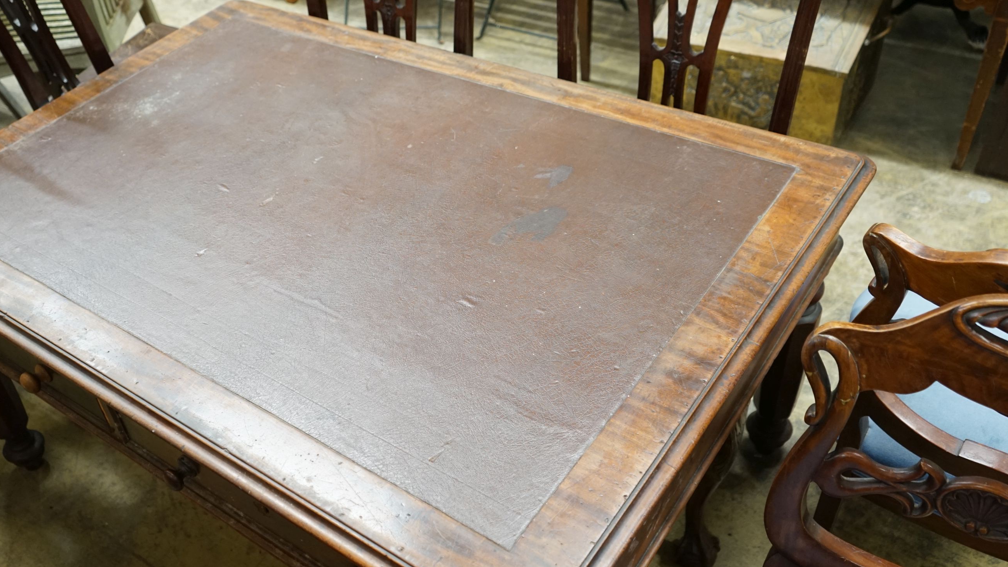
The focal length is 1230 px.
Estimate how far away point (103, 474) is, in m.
2.42
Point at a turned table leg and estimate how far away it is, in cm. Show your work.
Pixel: (782, 384)
Edge pixels: (759, 452), (822, 285)
Apparent span = √((822 - 759)² + (452 - 285)²) = 178 px
True span ≈ 30.7 cm
Depth = focal length × true span / apparent span = 1230 × 30.7 / 178 = 212.1 cm
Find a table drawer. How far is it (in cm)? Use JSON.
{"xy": [293, 541], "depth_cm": 161.8}
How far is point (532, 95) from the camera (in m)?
2.01
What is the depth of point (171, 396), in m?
1.59
